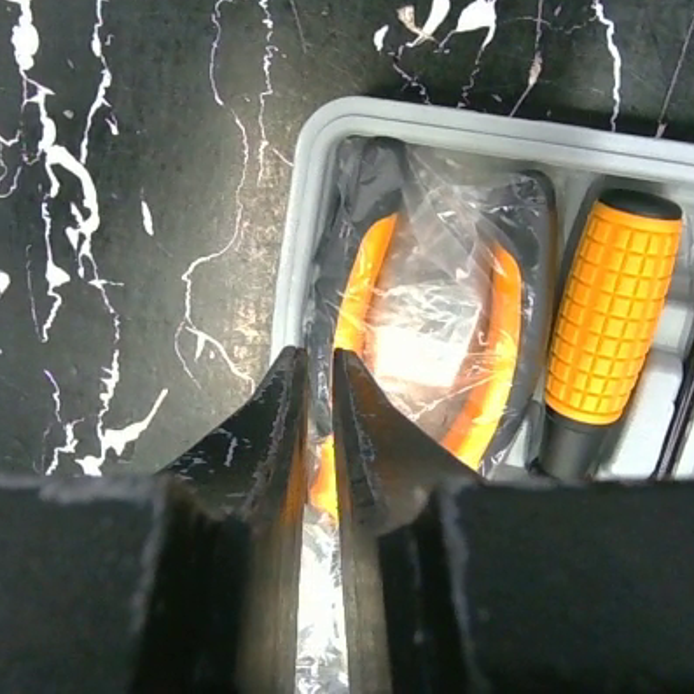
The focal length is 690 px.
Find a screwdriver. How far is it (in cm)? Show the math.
Pixel: (623, 266)
Endpoints: (557, 323), (648, 348)
Size in the image = √((648 − 557)² + (348 − 323)²) = 94 px
Actual size ≈ 2.1 cm
Depth = focal length × actual size ÷ size in the image = 690 × 2.1 ÷ 94 = 15.4 cm
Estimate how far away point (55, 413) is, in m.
0.236
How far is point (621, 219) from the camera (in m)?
0.152
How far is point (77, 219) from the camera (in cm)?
21.0
